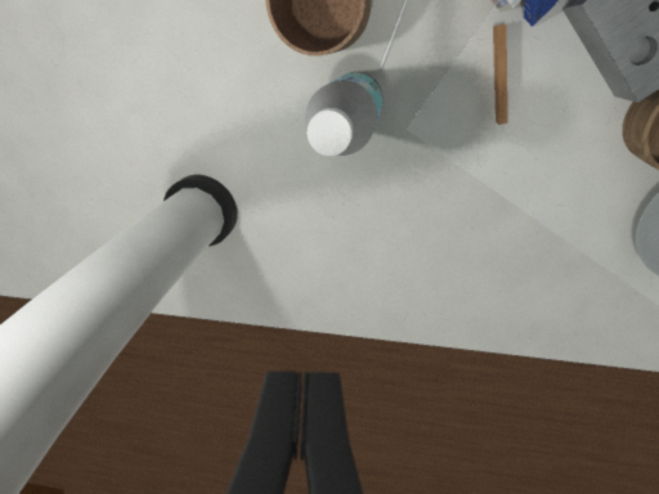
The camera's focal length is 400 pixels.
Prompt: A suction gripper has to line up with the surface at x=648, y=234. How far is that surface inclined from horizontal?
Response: roughly 18 deg

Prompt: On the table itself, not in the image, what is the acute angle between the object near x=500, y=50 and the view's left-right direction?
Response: roughly 78 deg

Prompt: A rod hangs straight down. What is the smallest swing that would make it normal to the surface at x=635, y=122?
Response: roughly 87 deg

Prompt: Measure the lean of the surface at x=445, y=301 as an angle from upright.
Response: roughly 90 deg

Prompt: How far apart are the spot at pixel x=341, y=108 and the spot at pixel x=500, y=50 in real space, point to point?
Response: roughly 19 cm

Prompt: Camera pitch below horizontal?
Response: roughly 62 deg

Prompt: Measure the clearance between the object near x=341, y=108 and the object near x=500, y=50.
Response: roughly 11 cm

